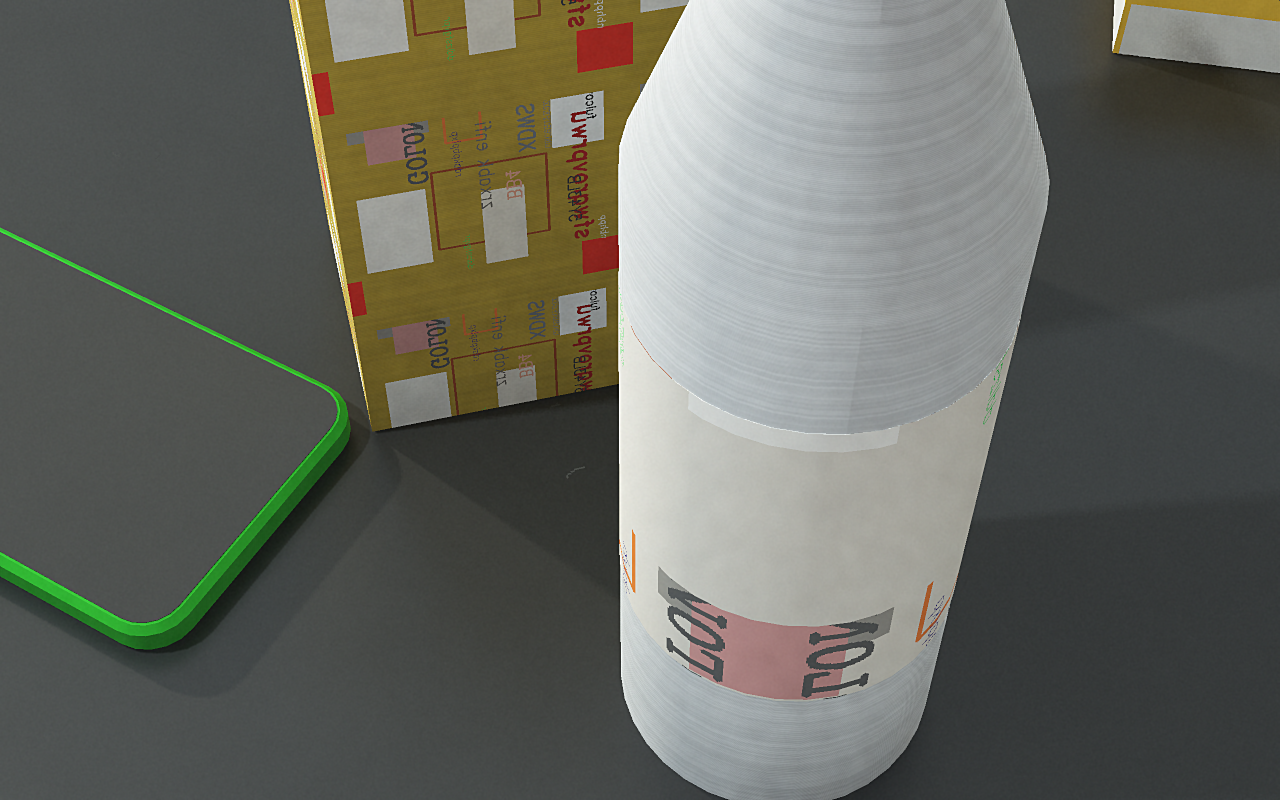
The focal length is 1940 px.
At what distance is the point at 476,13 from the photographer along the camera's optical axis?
33.2cm

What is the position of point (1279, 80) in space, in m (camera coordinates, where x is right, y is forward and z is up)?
(0.159, 0.484, 0.080)

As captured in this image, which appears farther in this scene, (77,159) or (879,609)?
(77,159)

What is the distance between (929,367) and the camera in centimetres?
26.3

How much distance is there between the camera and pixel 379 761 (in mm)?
367

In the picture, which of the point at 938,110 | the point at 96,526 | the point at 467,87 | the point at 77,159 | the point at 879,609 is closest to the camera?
the point at 938,110

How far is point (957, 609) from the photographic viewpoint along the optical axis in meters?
0.388

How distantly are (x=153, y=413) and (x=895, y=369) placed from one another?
0.200 metres

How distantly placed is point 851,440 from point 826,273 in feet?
0.107

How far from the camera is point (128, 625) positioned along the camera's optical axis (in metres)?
0.376

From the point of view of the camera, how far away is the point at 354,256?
371 millimetres

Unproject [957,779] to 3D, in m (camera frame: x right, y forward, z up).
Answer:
(0.060, 0.365, -0.071)

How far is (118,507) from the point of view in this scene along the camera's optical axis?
0.392 metres

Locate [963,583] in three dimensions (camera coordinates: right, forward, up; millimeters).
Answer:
(65, 392, -37)

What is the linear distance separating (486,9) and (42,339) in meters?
0.145

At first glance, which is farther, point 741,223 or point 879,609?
point 879,609

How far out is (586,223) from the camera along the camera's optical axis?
1.247 feet

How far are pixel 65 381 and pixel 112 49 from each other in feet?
0.376

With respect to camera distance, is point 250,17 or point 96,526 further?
point 250,17

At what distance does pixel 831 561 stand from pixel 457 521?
0.124 metres

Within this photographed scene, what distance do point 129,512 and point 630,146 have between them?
0.562ft

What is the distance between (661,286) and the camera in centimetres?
26.4

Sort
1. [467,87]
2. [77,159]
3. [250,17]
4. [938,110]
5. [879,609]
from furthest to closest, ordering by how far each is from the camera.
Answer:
1. [250,17]
2. [77,159]
3. [467,87]
4. [879,609]
5. [938,110]
